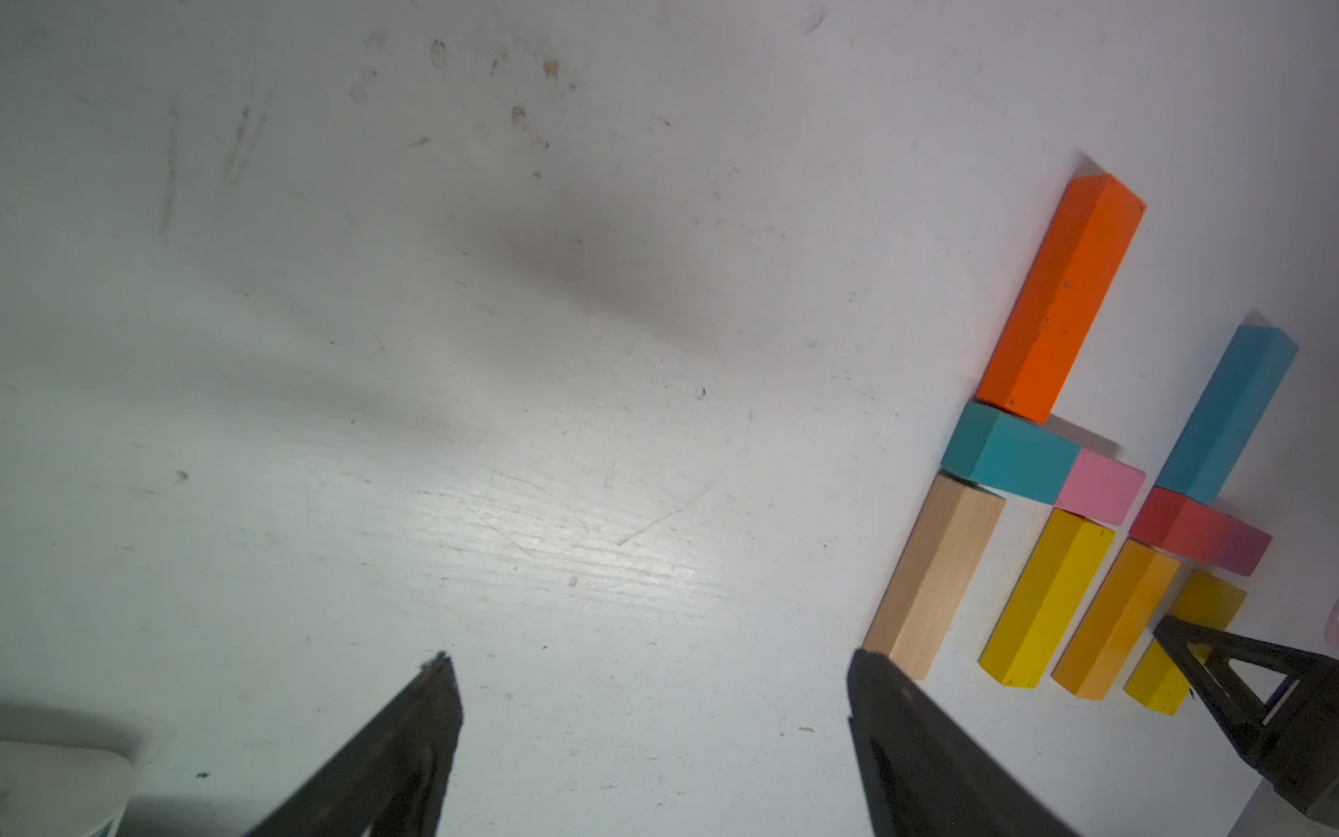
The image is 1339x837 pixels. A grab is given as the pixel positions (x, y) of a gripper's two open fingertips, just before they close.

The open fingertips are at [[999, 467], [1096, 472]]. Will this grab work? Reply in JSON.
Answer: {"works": false, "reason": "too_narrow"}

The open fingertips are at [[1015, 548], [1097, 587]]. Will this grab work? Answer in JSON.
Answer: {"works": true}

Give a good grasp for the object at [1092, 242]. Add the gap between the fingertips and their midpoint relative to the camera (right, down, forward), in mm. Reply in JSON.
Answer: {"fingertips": [[1015, 511], [1065, 422]], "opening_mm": 43, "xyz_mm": [173, 23, 216]}

